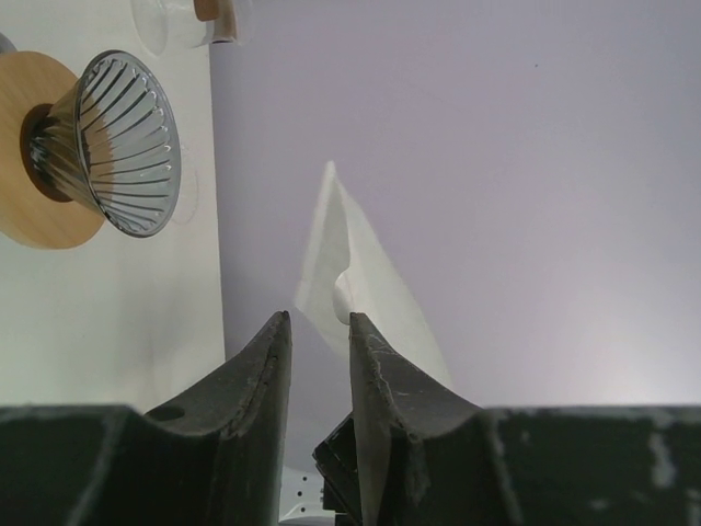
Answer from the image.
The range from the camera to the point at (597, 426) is 1.3 inches.
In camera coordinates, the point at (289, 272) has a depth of 34.6 inches.
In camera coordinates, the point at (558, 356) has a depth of 32.9 inches.
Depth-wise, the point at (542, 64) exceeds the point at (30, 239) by 21.1 inches.
